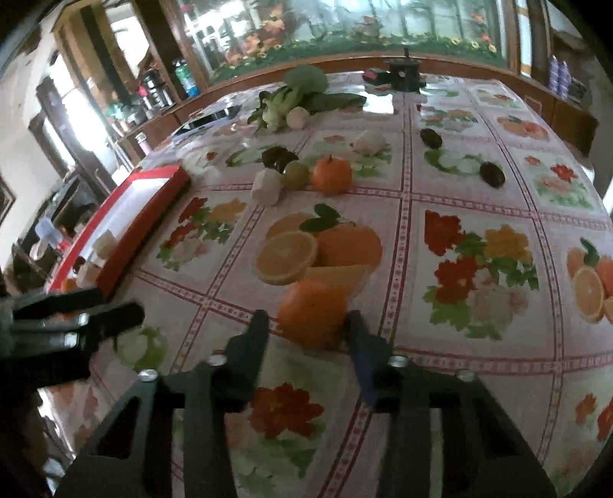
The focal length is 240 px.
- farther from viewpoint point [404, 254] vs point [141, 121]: Point [141, 121]
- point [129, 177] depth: 328 mm
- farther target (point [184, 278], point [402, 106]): Point [402, 106]
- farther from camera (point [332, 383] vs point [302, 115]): Point [302, 115]
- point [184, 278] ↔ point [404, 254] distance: 170 mm
